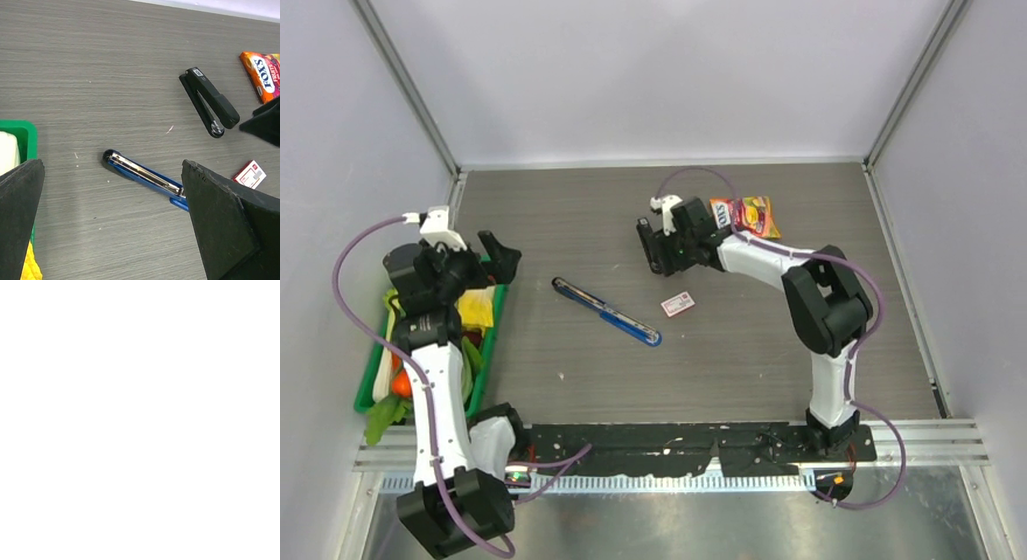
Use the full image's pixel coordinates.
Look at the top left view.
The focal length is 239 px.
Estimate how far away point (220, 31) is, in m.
0.608
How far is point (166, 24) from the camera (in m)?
0.559
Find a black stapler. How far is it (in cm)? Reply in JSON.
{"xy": [208, 101], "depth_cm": 46.3}
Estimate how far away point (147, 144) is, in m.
0.430
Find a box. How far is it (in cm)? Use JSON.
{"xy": [250, 175], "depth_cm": 45.7}
